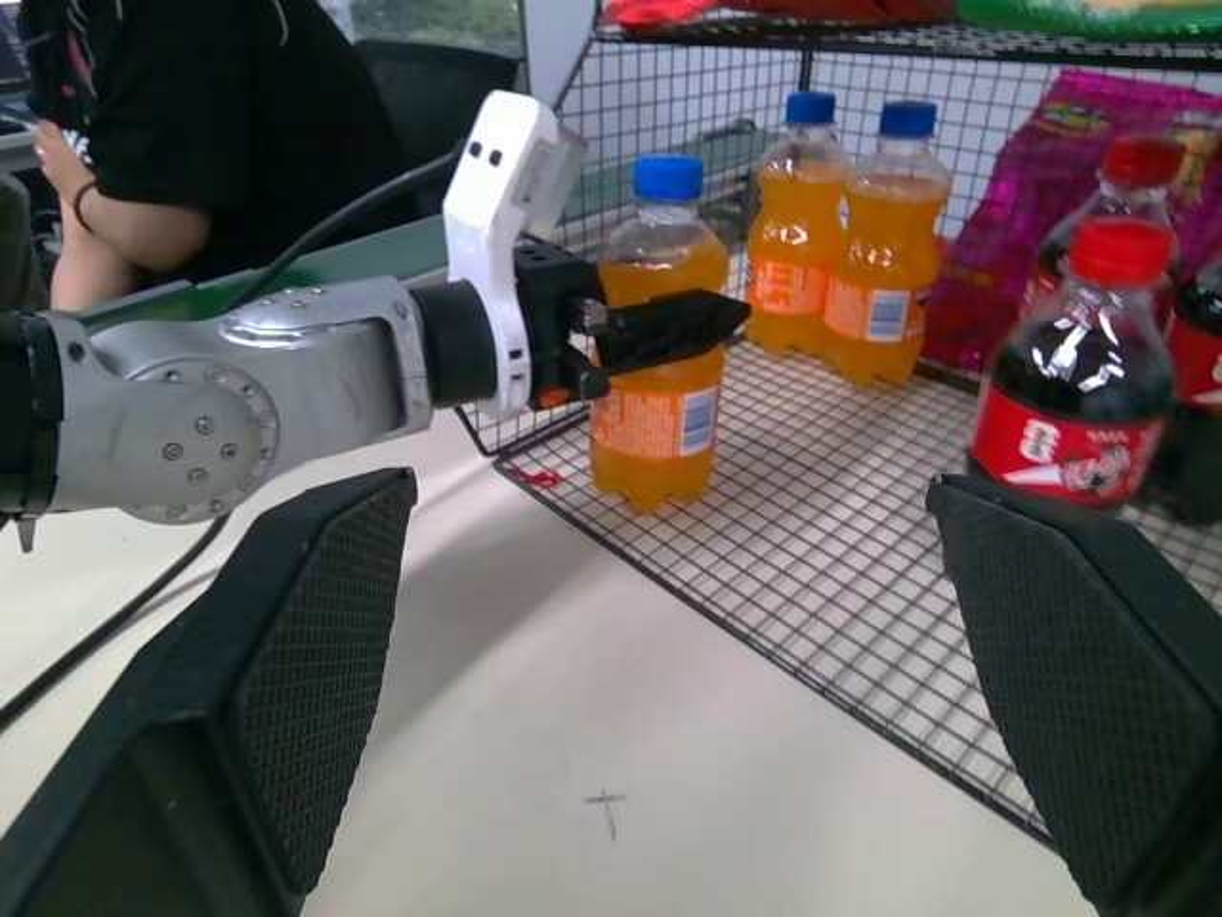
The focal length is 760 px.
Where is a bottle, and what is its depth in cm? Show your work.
Position in the image: (898, 190)
Endpoints: (867, 381), (913, 102)
Size in the image = sqrt((913 - 867)^2 + (381 - 102)^2) = 283 px
Physical size ≈ 15.6 cm
Distance = focal length * physical size / size in the image = 760 * 15.6 / 283 = 41.9 cm
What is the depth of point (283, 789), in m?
0.064
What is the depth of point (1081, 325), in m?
0.261
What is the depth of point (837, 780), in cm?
25.6
